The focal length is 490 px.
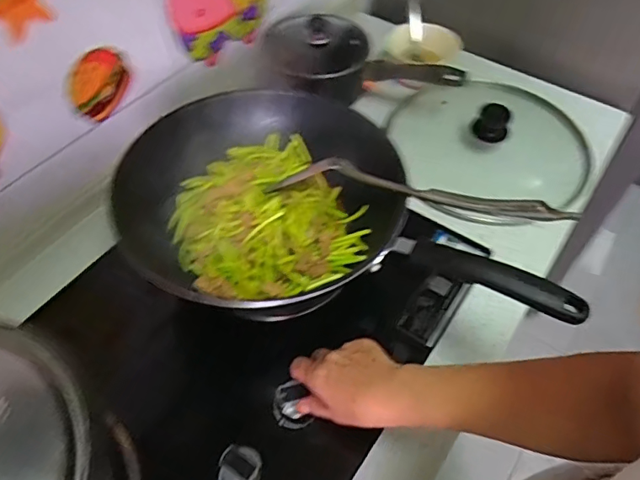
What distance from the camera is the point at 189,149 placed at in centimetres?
68.1

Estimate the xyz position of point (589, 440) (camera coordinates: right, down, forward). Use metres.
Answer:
(0.202, 0.151, 0.371)

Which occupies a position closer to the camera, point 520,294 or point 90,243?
point 520,294

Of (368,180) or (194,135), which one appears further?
(194,135)

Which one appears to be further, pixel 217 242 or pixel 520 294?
pixel 217 242

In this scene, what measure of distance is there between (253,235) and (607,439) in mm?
387

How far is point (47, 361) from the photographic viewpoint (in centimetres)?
39.7

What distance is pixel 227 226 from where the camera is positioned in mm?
592

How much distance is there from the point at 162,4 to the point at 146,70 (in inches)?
3.61

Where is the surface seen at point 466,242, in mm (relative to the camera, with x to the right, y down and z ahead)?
(205, 4, 693)

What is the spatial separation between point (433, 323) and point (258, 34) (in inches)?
21.10

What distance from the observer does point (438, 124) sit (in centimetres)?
86.4

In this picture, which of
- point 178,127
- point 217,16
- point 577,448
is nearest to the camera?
point 577,448

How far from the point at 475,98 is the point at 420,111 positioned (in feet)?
0.315

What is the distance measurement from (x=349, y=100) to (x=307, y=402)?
55.1 centimetres

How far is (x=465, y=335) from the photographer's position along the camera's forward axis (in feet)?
2.012

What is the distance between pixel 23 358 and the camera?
394 millimetres

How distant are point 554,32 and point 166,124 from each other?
0.841m

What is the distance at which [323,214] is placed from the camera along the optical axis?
24.39 inches

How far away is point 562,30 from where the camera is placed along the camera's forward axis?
1.029 m

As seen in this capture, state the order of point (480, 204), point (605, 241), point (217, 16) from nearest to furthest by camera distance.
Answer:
1. point (480, 204)
2. point (217, 16)
3. point (605, 241)

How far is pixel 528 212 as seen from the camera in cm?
46.5

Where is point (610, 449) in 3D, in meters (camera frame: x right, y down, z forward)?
(0.213, 0.154, 0.364)
